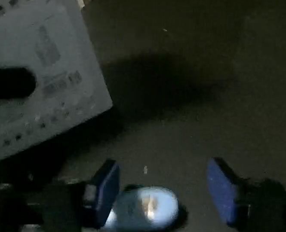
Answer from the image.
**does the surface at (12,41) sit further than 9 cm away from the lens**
Yes

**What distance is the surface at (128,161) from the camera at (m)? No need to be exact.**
It's 0.20 m away.

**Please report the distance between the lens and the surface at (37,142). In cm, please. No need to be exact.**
Somewhere near 23 cm.

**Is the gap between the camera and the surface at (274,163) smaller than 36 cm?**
Yes

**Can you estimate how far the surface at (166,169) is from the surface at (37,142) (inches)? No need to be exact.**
Roughly 4 in in a straight line.

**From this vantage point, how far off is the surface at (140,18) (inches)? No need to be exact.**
14 in or so.

